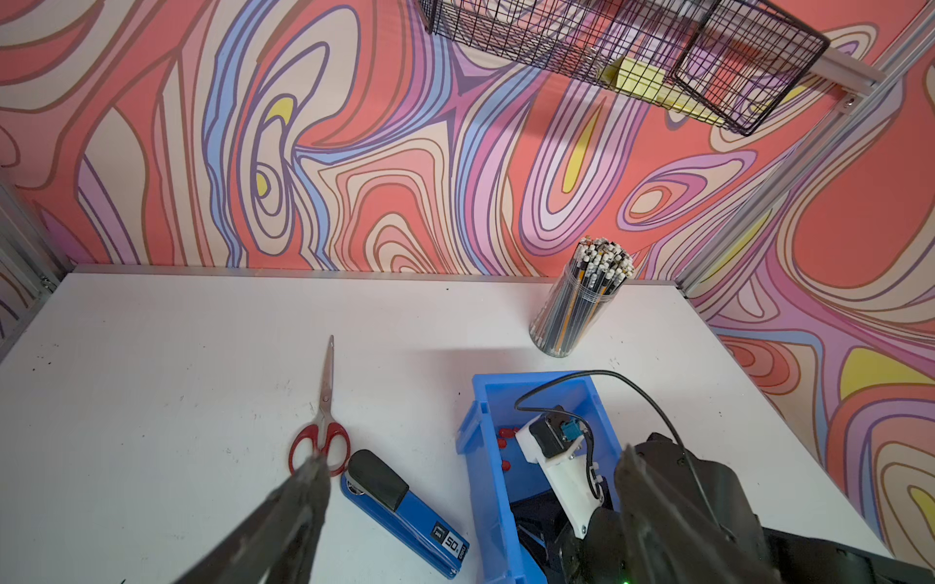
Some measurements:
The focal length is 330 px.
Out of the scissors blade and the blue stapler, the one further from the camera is the scissors blade.
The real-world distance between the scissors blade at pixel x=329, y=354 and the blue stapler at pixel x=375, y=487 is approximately 7.9 inches.
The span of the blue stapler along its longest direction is 5.6 inches.
